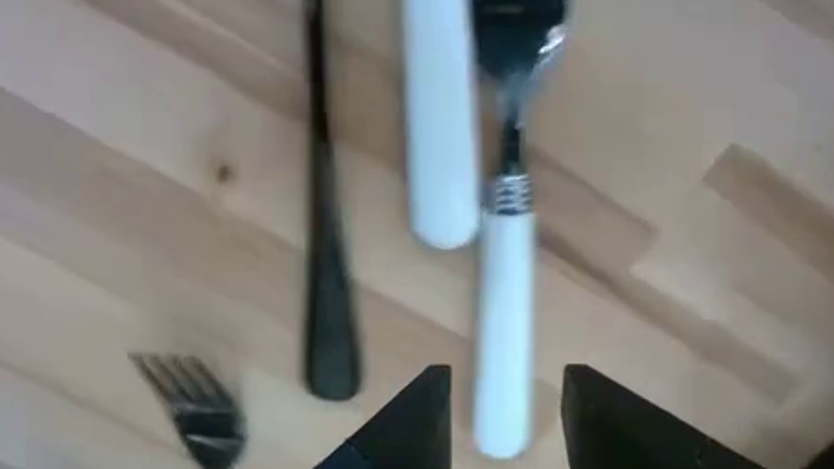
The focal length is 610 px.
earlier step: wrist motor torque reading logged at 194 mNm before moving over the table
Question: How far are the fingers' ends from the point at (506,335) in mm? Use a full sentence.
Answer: The distance from the fingertips to the point at (506,335) is 67 millimetres.

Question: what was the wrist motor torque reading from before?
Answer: it was logged at 194 mNm.

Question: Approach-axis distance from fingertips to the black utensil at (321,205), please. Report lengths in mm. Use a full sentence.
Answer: The gripper's remaining advance to be level with the black utensil at (321,205) is 68 millimetres.

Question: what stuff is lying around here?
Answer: a dark fork and some black- and white-handled cutlery

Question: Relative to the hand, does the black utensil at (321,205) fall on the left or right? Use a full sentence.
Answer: To line up with the black utensil at (321,205), the gripper must shift left.

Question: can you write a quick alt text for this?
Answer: a slightly blurry top-down view of cutlery scattered on a wooden surface, seen past a gripper.

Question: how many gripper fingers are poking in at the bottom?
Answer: two

